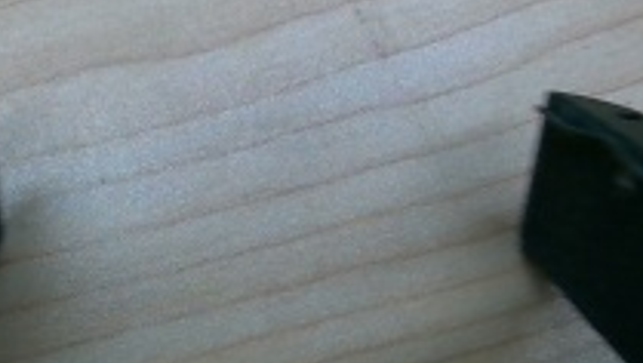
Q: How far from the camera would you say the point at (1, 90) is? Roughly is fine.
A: I'd say 101 mm.
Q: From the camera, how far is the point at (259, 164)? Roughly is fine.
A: Depth: 103 mm.
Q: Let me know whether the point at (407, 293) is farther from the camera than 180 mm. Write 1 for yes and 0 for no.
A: 0
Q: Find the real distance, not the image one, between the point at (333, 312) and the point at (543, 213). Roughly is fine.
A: Estimated: 31 mm.
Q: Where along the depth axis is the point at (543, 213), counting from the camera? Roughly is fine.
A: I'd estimate 94 mm.
